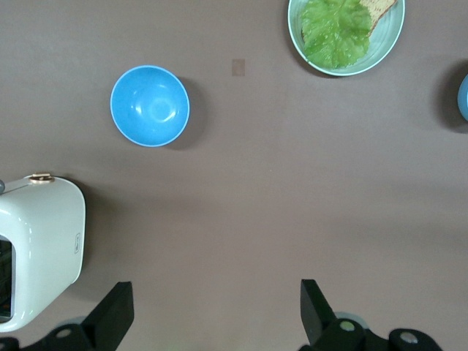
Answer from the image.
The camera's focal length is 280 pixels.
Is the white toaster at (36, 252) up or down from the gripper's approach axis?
down
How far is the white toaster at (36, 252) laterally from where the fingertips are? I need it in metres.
left by 0.300 m
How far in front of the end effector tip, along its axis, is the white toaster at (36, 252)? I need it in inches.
10.4 in
